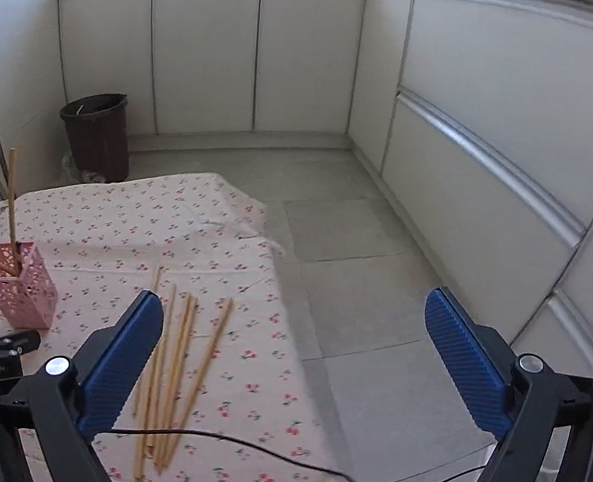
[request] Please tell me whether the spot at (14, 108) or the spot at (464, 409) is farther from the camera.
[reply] the spot at (14, 108)
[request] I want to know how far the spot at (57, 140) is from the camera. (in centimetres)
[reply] approx. 104.1 centimeters
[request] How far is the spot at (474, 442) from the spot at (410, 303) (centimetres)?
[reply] approx. 39.0 centimeters
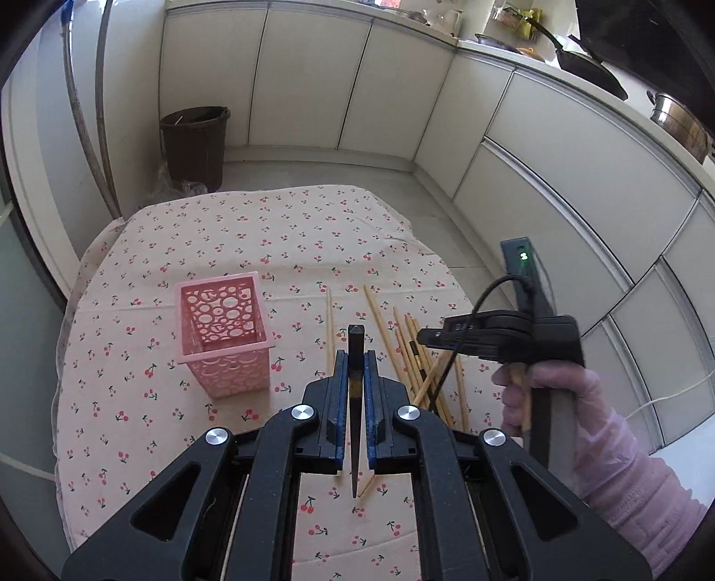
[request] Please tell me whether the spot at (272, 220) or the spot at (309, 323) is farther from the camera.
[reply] the spot at (272, 220)
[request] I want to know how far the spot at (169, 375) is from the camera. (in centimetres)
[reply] approx. 23.7 centimeters
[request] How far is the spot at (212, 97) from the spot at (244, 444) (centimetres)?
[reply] approx. 117.4 centimeters
